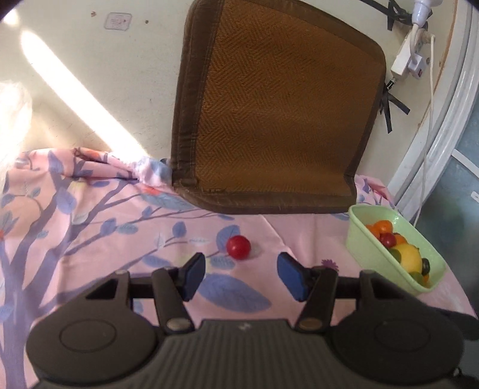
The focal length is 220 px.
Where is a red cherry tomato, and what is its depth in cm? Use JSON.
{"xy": [238, 247], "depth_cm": 21.8}
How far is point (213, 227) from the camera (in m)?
0.259
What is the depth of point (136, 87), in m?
0.243
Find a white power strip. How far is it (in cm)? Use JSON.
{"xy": [404, 60], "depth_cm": 29.0}
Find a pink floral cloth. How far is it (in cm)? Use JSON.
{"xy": [120, 239], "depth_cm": 19.5}
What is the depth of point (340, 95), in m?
0.330
